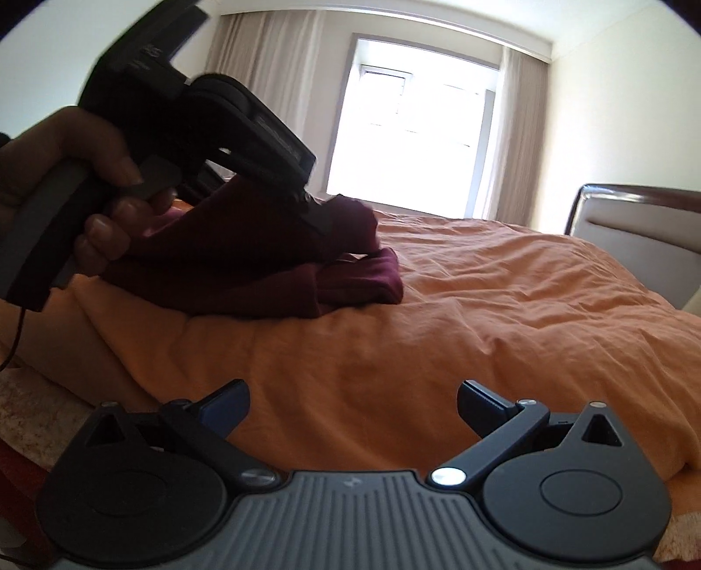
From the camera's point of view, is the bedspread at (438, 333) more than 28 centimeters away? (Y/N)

N

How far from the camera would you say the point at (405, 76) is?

Maybe 287.7 centimeters.

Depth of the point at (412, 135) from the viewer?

It's 306.0 centimeters away.

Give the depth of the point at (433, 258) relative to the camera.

The point at (433, 258) sits about 47.4 centimeters away.

